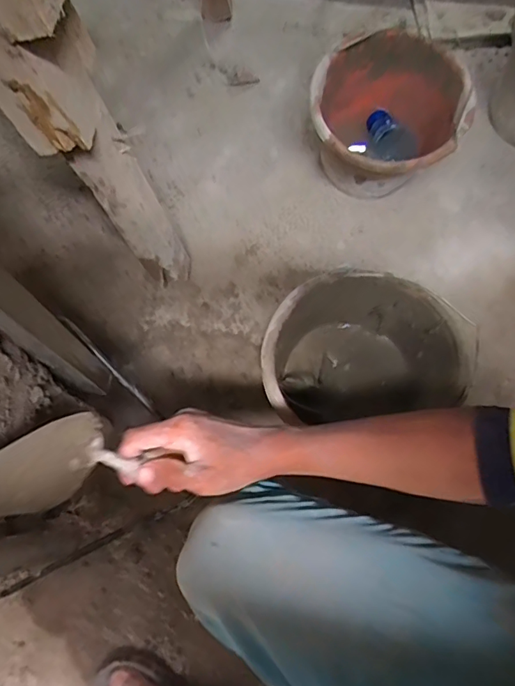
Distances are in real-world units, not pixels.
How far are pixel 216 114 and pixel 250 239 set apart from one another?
0.803ft

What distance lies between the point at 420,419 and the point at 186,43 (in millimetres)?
814

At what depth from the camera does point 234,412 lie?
725 millimetres

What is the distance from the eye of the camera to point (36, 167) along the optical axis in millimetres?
805

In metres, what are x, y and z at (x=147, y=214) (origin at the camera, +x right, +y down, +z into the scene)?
(-0.138, -0.160, 0.610)

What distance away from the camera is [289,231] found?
78.9 centimetres

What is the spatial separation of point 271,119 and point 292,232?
22.0cm

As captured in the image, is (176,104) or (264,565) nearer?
(264,565)

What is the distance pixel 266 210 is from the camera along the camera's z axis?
2.627 ft

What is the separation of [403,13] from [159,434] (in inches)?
35.79

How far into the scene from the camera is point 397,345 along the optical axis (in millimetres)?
679

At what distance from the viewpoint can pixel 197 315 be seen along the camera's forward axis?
2.445 feet

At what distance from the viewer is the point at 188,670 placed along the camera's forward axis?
0.62m

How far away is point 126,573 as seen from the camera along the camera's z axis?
2.083 ft

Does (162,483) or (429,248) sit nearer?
(162,483)

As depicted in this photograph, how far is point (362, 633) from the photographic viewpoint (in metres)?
0.38

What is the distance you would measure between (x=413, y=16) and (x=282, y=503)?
90.2cm

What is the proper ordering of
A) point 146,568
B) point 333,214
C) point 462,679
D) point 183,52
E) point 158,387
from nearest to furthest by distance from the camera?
1. point 462,679
2. point 146,568
3. point 158,387
4. point 333,214
5. point 183,52

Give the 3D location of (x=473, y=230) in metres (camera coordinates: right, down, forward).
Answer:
(0.368, -0.192, 0.831)

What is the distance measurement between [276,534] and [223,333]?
1.226ft

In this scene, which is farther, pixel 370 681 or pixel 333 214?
pixel 333 214

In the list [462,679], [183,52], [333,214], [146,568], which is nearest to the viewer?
[462,679]

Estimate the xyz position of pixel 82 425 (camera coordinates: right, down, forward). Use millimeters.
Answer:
(-141, 66, 392)
